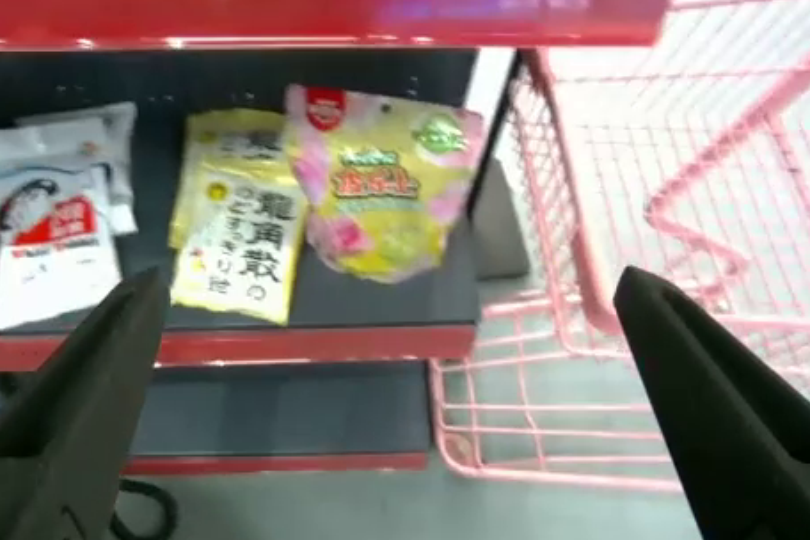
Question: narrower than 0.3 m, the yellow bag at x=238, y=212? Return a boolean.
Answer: true

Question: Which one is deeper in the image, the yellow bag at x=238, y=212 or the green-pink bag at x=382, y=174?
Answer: the yellow bag

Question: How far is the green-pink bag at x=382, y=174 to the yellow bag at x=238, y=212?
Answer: approx. 0.195 m

